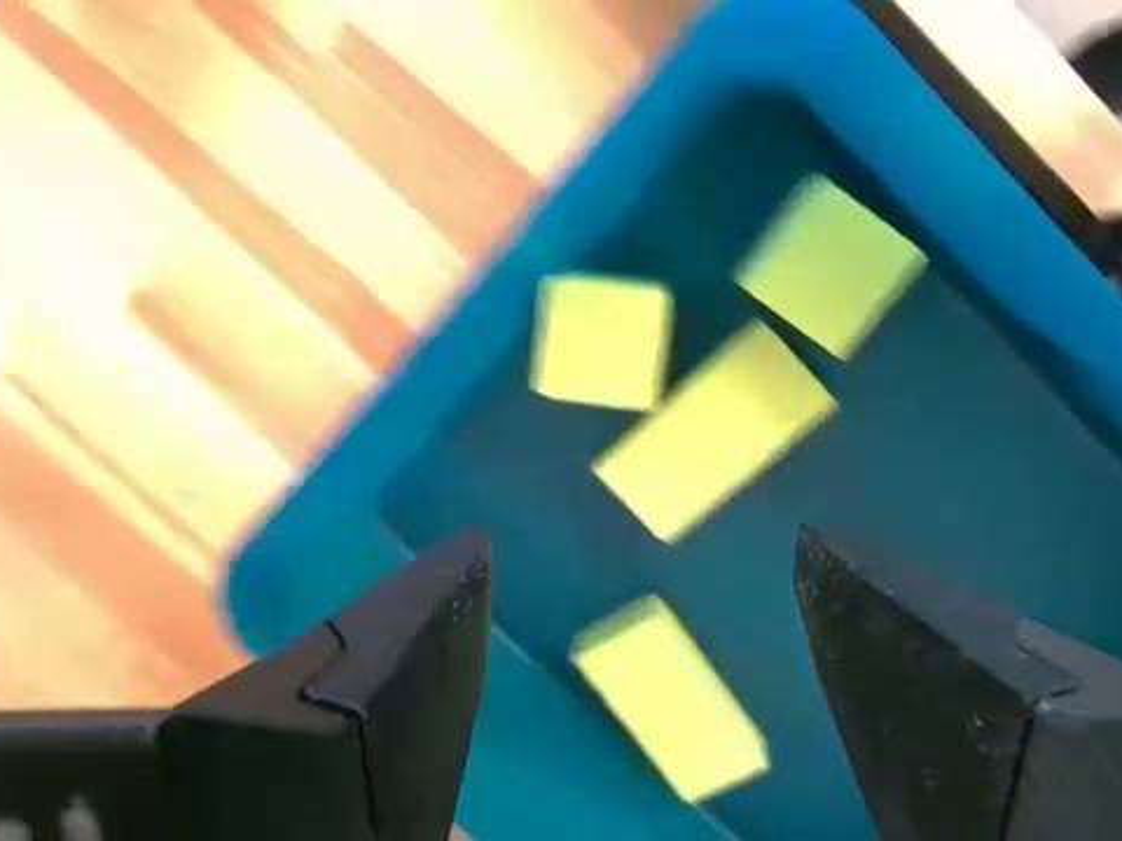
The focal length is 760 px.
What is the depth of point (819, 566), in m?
0.095
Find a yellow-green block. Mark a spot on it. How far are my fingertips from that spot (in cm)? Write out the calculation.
Where the fingertips would meet: pixel (652, 552), depth ~ 10.9 cm
Yellow-green block: pixel (650, 676), depth ~ 22.7 cm
Ahead = object depth - fingertip depth = 22.7 - 10.9 = 11.8 cm
Right of the fingertips ~ 1.1 cm
Down from the fingertips ~ 5.7 cm
Distance = sqrt(ahead**2 + right**2 + down**2) = sqrt(11.8**2 + 1.1**2 + 5.7**2) = 13.2 cm
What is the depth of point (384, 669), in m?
0.065
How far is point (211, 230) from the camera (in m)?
0.224
